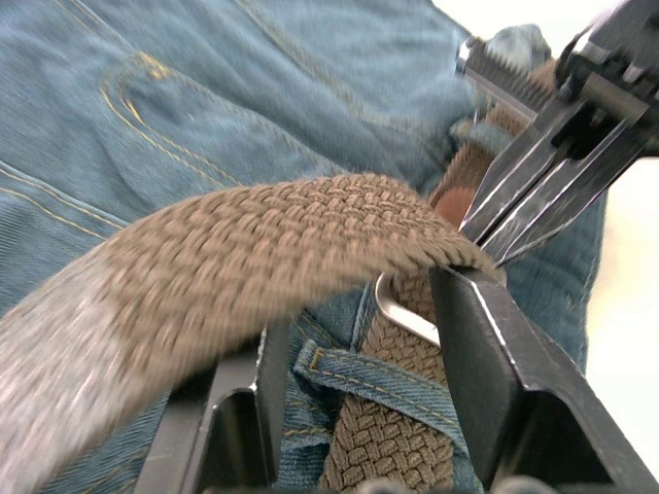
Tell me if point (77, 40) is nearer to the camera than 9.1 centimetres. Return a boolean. false
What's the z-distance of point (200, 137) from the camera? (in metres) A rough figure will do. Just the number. 0.17
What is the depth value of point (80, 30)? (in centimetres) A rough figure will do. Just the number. 20
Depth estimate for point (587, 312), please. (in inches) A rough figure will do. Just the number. 7
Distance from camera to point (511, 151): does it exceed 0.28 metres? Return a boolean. false
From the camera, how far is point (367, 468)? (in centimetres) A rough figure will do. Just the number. 10
